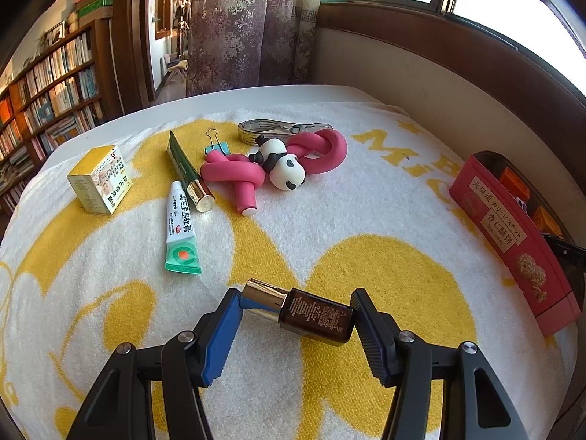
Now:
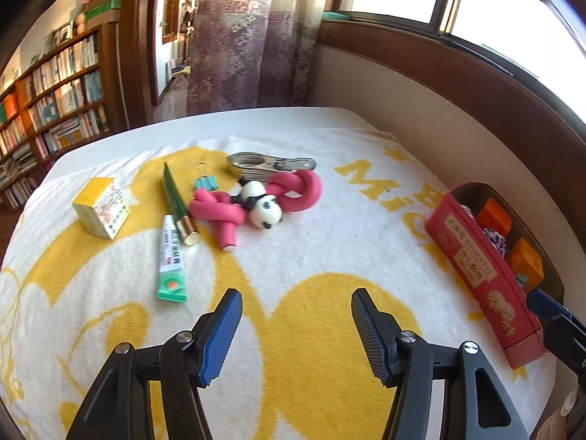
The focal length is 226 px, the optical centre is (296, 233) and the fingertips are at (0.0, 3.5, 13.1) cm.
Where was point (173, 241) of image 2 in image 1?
[183, 207]
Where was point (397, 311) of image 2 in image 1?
[438, 274]
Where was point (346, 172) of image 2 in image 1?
[364, 139]
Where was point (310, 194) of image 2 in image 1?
[336, 154]
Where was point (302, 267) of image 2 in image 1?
[334, 230]
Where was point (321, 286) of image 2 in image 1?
[357, 249]
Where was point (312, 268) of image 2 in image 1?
[345, 230]
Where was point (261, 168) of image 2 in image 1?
[276, 133]
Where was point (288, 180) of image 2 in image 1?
[310, 139]
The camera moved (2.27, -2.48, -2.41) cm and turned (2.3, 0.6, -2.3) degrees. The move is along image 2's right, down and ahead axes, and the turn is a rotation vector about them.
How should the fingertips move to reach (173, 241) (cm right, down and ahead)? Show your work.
Same point in image 1: (183, 207)
Lens distortion: too large to triangulate
Depth by eye ≈ 18.7 cm
Right of the camera ≈ -11.4 cm
Down from the camera ≈ 0.7 cm
From the fingertips = (right, down, depth) - fingertips = (-11.4, 0.7, 18.7) - (0.0, 3.5, 13.1) = (-11.4, -2.8, 5.6) cm
Between the fingers? no
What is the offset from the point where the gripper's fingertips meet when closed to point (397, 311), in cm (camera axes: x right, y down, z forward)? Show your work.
Same point in image 1: (438, 274)
Lens distortion: too large to triangulate
Depth by eye ≈ 18.0 cm
Right of the camera ≈ 9.0 cm
Down from the camera ≈ 6.9 cm
From the fingertips = (right, down, depth) - fingertips = (9.0, 6.9, 18.0) - (0.0, 3.5, 13.1) = (9.0, 3.4, 4.9) cm
Between the fingers? no
